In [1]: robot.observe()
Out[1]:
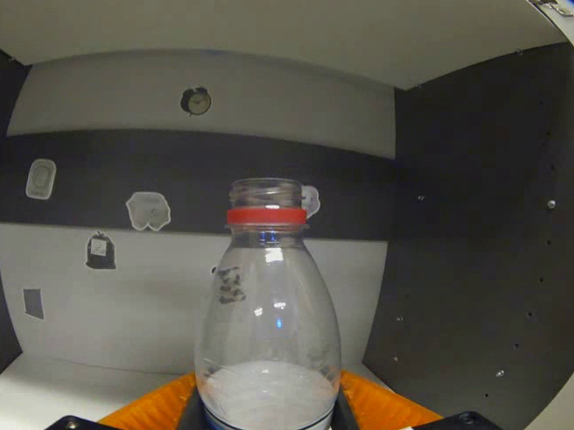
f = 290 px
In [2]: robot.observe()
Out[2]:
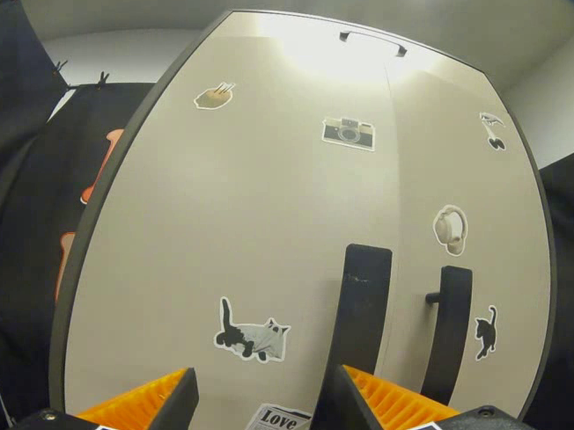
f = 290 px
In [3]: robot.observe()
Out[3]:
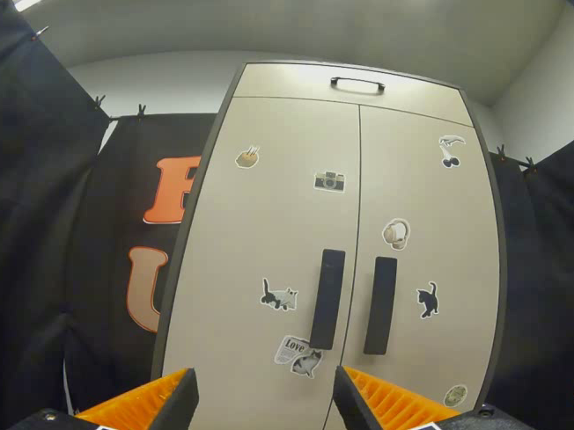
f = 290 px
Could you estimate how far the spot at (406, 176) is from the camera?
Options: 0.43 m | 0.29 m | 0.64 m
0.43 m
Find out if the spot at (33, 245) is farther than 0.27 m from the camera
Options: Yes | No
Yes
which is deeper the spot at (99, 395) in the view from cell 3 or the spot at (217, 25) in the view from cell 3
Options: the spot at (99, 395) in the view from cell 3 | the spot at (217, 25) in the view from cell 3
the spot at (217, 25) in the view from cell 3
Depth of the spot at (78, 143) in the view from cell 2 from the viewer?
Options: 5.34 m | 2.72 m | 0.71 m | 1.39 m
0.71 m
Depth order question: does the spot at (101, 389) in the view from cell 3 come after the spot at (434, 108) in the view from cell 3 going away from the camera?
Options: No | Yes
Yes
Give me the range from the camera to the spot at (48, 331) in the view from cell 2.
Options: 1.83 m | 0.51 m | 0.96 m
0.51 m
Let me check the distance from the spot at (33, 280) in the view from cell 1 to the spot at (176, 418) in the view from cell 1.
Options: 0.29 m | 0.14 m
0.29 m
